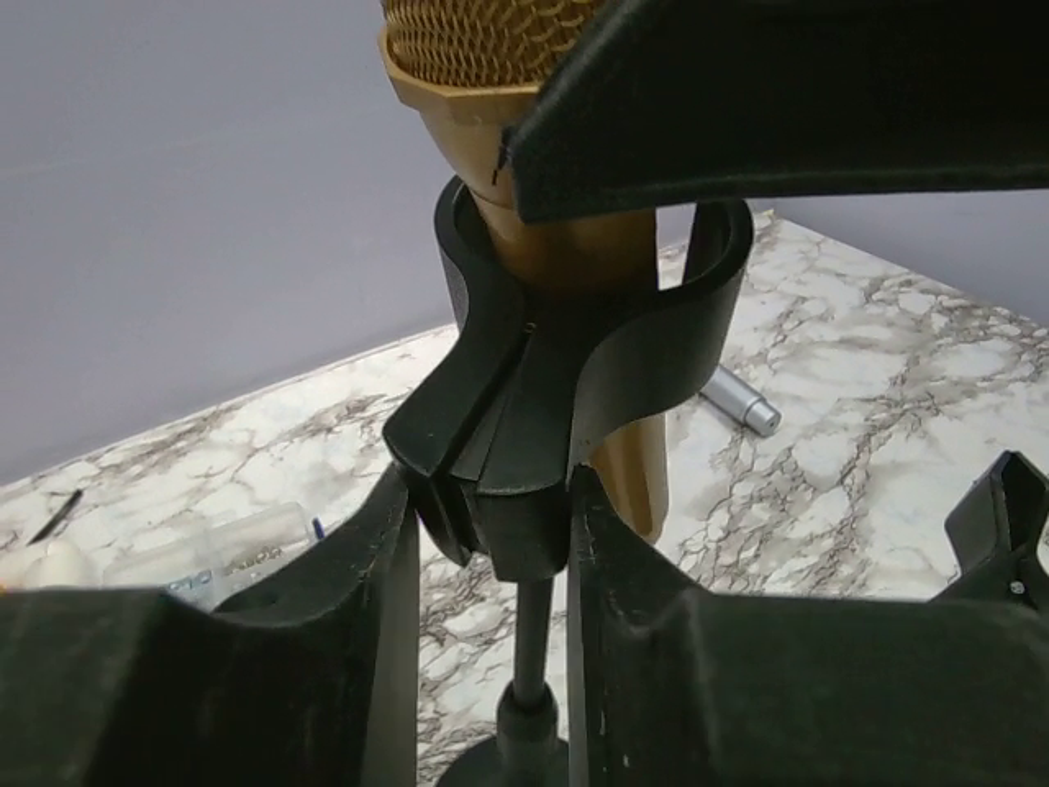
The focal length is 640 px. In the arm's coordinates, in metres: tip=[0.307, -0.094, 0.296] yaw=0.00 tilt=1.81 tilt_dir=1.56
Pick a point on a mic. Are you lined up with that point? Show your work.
Mic: pixel (467, 61)
Spot straight below the gripper: (501, 482)
Offset right in the picture ≈ 0.000 m
Offset up in the picture ≈ -0.008 m, ignoring height (the point only appears above the landing spot because of the viewpoint)
Picture right, in the arm's axes = (cos(yaw), sin(yaw)) = (cos(0.00), sin(0.00)) = (1.000, 0.000)
Picture up, in the arm's axes = (-sin(yaw), cos(yaw)) = (0.000, 1.000)
Move = offset right * picture right + offset up * picture up = 0.000 * (1.000, 0.000) + (-0.008) * (0.000, 1.000) = (0.000, -0.008) m
Goal = tip + move = (0.307, -0.094) + (0.000, -0.008) = (0.307, -0.102) m
Distance to move = sqrt(0.000^2 + (-0.008)^2) = 0.008 m
Lined up (within 0.02 m)? 0.008 < 0.02, so yes
